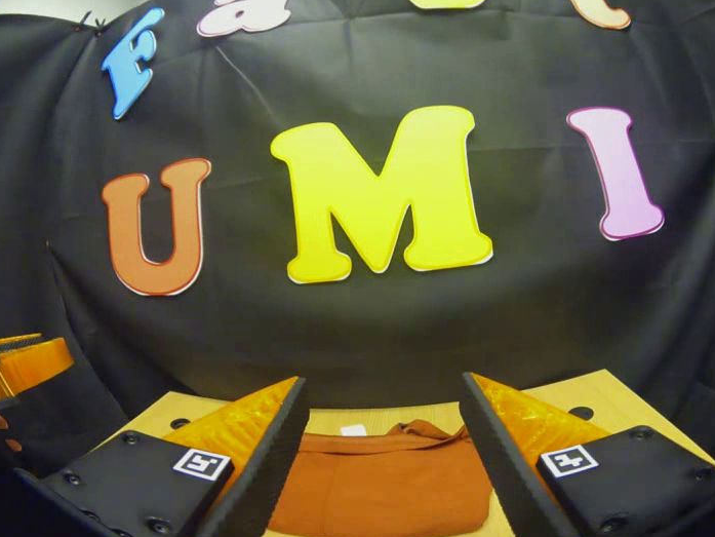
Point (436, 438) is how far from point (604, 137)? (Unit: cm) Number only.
71.8
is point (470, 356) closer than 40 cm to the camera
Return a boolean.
false
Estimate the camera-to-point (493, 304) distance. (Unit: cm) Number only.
53.2
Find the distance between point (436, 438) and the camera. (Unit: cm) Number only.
51.2
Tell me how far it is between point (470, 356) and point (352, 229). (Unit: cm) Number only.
34.3
